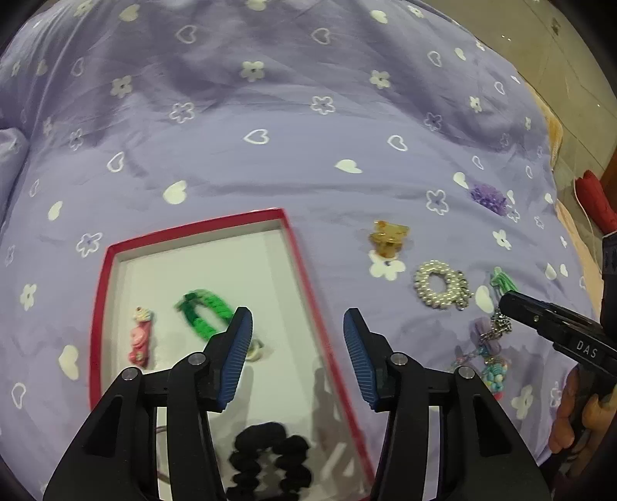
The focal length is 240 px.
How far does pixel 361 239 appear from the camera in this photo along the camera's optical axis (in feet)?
0.864

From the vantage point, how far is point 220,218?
0.243 metres

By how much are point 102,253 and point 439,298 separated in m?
0.398

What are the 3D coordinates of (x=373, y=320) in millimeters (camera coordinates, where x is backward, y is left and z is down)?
(-211, -71, 63)

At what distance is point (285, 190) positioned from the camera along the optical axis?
0.294m

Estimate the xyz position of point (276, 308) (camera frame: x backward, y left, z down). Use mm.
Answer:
(-213, 19, 50)

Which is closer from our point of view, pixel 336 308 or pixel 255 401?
pixel 255 401

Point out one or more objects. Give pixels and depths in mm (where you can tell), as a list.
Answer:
- green clip (501, 281): 228 mm
- pearl scrunchie (441, 289): 231 mm
- purple bedspread (270, 135): 332 mm
- green braided band (204, 315)
- beaded chain (489, 355)
- pink clip (139, 343): 171 mm

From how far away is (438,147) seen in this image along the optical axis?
0.387m

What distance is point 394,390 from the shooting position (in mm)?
63

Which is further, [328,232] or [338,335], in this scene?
[328,232]

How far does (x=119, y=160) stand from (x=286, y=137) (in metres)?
0.279

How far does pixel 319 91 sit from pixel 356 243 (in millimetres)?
304

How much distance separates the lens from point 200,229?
24.3 centimetres

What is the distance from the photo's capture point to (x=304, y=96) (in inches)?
14.15

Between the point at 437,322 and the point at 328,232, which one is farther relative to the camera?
the point at 328,232

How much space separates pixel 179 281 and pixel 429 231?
304 millimetres

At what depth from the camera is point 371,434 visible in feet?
0.477
